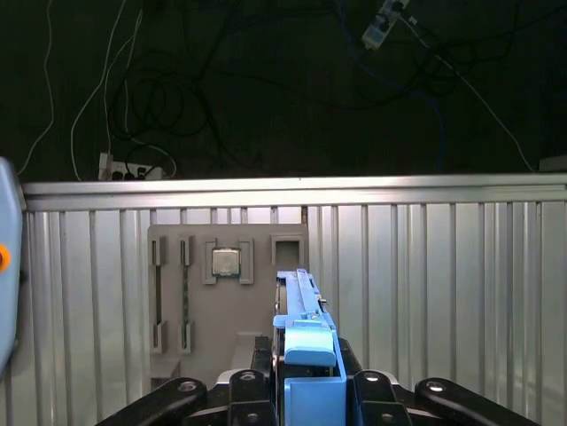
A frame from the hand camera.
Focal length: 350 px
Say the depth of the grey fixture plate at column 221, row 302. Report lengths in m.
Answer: The camera is 0.46 m from the grey fixture plate at column 221, row 302.
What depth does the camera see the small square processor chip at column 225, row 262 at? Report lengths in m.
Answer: 0.44 m, roughly.
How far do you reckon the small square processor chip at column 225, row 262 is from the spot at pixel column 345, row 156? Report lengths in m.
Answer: My estimate is 0.97 m.
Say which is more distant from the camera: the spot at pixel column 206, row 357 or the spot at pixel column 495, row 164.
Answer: It's the spot at pixel column 495, row 164.
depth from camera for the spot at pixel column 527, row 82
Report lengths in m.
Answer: 1.32 m.
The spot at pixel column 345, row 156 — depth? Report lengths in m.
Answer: I'd say 1.32 m.
